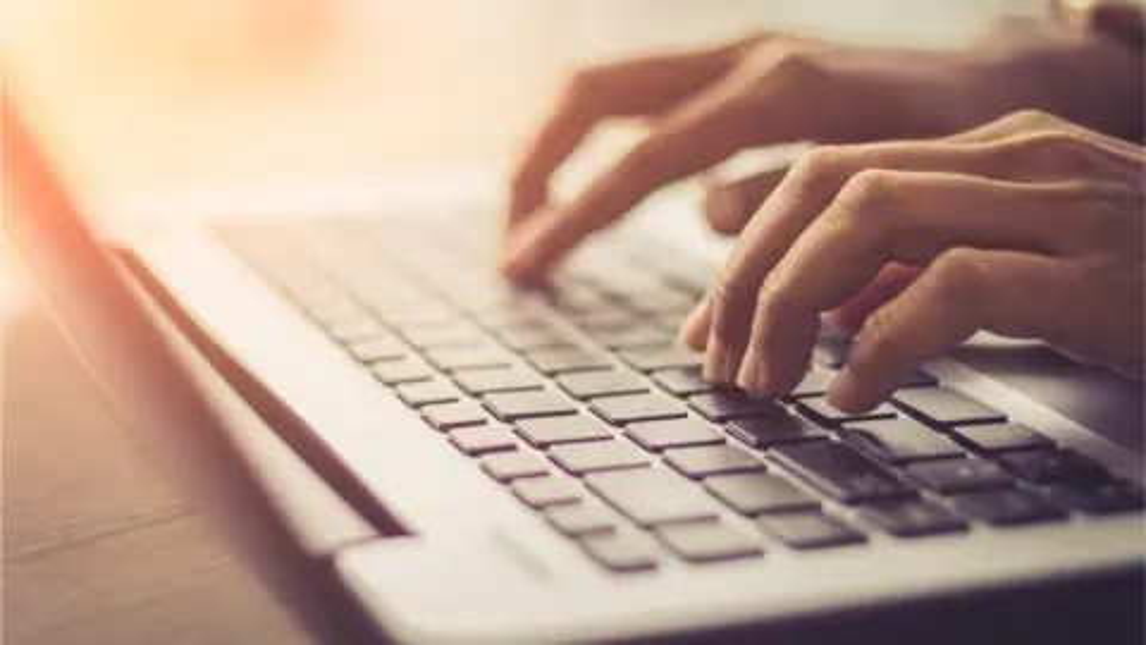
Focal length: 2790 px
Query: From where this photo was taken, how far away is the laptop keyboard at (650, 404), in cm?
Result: 72.3 cm
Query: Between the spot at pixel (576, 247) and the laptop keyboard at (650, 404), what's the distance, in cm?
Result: 17.8 cm
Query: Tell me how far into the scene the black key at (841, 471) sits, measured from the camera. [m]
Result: 0.665 m
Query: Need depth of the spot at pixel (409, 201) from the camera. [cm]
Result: 99.6 cm
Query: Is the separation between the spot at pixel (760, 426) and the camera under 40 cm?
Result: No
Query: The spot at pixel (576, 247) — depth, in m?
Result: 0.895 m
